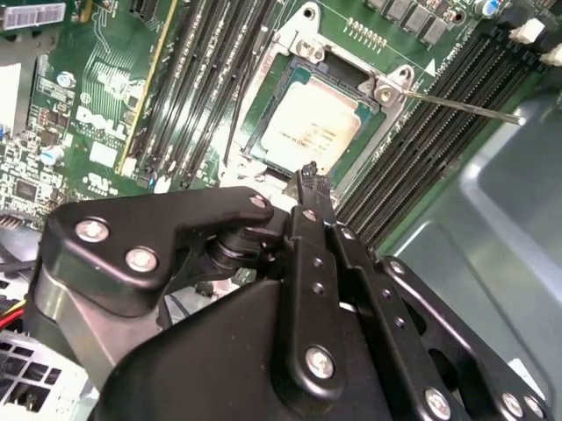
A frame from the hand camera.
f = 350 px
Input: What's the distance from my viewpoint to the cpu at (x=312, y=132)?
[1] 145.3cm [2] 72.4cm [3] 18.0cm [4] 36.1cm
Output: 3
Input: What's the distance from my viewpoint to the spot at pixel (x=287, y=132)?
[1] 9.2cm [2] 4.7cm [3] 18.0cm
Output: 3
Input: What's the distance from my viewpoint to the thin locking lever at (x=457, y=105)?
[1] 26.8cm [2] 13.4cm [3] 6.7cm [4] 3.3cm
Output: 2
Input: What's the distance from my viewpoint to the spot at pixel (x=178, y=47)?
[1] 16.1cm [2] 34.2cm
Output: 1
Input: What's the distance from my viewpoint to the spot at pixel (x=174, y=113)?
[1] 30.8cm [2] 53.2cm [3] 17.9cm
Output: 3
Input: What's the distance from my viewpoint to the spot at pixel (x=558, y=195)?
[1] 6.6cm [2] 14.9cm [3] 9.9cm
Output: 2
